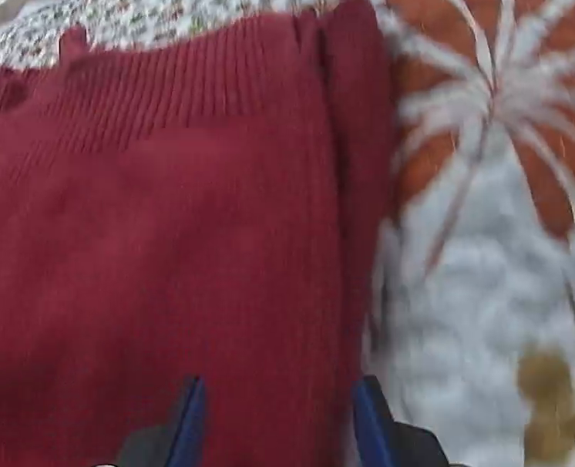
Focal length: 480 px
> what is distance of the sweater at (93, 263) to the camera
Measure in mm. No need to be exact. Answer in JSON.
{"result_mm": 200}
> what is distance of the spot at (152, 400) to the camera
Measure in mm. No need to be exact. Answer in JSON.
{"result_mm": 160}
> what is distance of the spot at (453, 281) to the camera
Measure in mm. No need to be exact. Answer in JSON.
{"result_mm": 142}
> what is distance of the spot at (136, 243) to the camera
Measure in mm. No need to be exact. Answer in JSON.
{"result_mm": 199}
> what is distance of the spot at (25, 430) to the camera
Measure in mm. No need to be exact. Answer in JSON.
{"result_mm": 172}
> what is distance of the spot at (304, 394) to the camera
Measure in mm. No need to be exact. Answer in JSON.
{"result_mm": 137}
